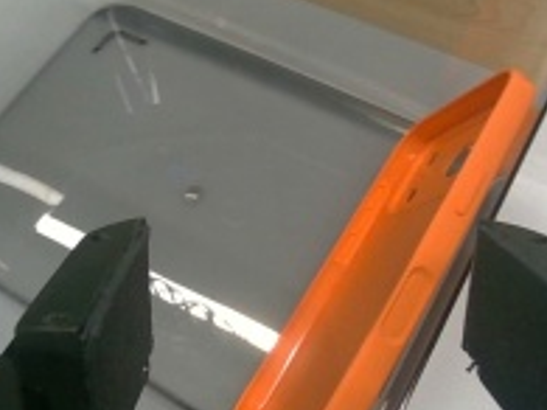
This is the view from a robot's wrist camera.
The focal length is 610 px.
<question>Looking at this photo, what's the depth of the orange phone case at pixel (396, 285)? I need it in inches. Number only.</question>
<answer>7.0</answer>
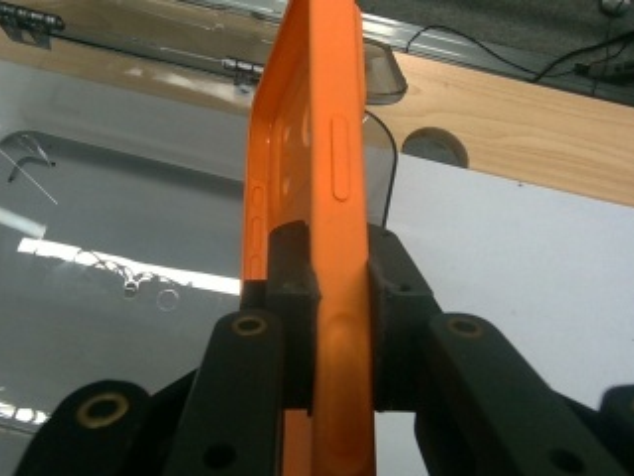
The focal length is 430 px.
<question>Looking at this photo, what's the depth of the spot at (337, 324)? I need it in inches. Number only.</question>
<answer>3.1</answer>
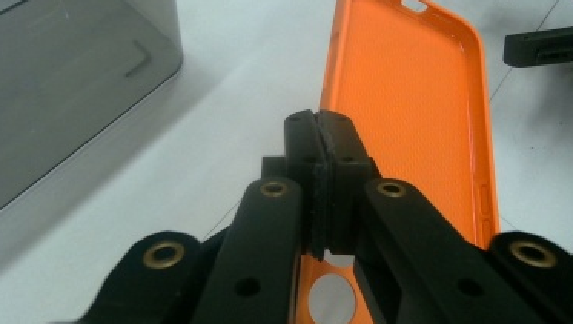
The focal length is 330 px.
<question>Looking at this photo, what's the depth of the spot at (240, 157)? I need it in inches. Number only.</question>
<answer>8.4</answer>
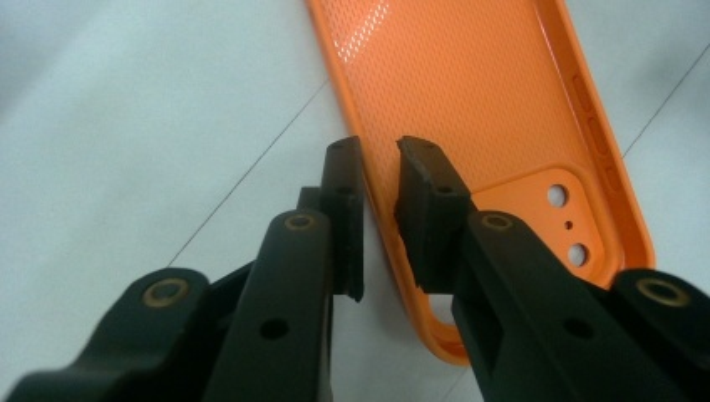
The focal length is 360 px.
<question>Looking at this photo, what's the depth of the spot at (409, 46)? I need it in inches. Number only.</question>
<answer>4.6</answer>
